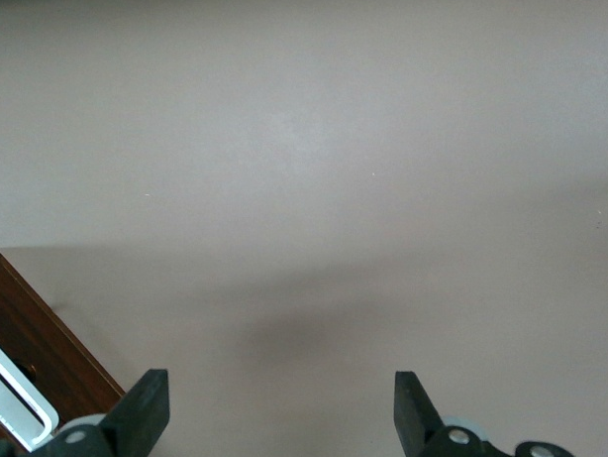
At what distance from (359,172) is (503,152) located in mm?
211

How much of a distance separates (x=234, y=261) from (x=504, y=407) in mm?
494

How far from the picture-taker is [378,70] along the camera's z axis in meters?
0.538

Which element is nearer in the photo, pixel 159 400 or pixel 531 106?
pixel 159 400

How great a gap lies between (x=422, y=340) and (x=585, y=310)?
26.0 cm

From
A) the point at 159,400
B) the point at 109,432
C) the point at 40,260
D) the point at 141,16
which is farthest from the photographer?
the point at 40,260

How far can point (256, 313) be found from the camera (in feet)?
1.923

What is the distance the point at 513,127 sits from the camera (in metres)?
0.550

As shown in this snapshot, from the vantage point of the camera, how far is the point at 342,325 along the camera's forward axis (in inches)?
23.23

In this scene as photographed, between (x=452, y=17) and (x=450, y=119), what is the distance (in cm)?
13.6

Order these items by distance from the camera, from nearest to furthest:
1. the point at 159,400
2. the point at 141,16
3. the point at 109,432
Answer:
the point at 109,432 → the point at 159,400 → the point at 141,16

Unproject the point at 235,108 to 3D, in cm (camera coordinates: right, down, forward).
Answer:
(-9.7, -16.9, 54.4)

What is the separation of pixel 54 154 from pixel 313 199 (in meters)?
0.375

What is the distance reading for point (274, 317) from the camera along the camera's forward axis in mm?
587

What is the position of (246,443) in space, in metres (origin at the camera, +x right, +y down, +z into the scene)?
(-0.094, 0.350, 0.616)

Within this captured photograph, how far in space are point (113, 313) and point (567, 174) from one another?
2.336 ft

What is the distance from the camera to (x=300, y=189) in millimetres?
560

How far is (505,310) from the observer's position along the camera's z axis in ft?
1.931

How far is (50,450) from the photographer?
0.097 m

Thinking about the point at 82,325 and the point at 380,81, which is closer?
the point at 380,81

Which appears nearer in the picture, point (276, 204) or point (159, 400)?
point (159, 400)

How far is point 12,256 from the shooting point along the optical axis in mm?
571

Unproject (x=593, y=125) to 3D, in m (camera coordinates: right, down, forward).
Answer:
(0.419, -0.149, 0.551)
